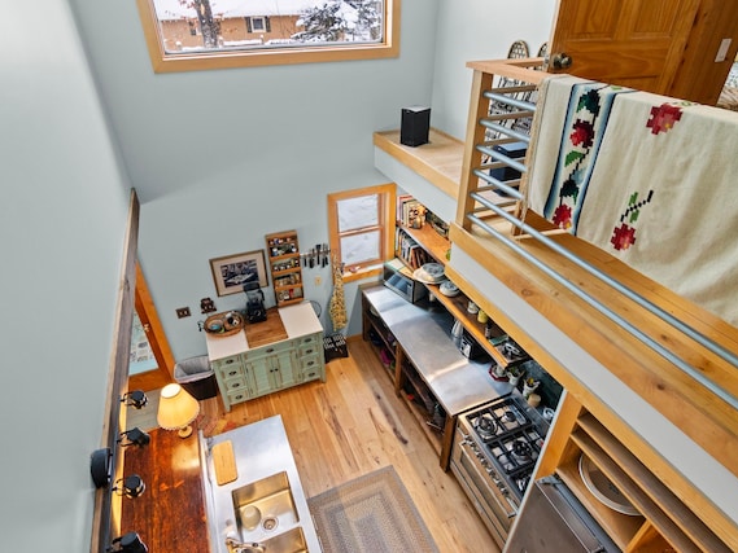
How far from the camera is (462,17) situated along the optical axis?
3.42 metres

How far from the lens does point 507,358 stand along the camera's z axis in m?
3.36

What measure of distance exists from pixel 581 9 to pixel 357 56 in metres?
2.25

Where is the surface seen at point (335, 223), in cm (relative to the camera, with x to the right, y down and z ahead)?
(-34, -54, 439)

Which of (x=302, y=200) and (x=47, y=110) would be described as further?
(x=302, y=200)

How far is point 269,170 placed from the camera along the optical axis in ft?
12.6

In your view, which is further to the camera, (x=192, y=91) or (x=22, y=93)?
(x=192, y=91)

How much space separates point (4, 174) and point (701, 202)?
1.88 meters

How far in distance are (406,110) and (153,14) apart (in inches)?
75.7

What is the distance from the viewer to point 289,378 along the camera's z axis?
4.58 metres

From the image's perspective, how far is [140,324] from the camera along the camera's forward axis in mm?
4318

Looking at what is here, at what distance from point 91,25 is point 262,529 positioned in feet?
11.8

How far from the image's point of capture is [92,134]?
2.43 metres

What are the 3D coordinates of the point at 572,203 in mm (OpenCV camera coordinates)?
(743, -265, 1568)

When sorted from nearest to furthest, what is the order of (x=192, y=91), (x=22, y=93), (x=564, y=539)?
(x=22, y=93), (x=564, y=539), (x=192, y=91)

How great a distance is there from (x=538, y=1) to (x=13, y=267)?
304cm

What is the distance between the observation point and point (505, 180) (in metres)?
2.67

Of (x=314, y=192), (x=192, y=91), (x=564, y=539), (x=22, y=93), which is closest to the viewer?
(x=22, y=93)

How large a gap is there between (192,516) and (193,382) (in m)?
2.07

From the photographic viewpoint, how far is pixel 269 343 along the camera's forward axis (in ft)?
13.8

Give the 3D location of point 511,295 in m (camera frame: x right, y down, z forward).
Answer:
(0.66, 0.09, 2.00)

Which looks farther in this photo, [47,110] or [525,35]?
[525,35]

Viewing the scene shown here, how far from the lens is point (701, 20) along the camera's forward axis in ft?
6.77
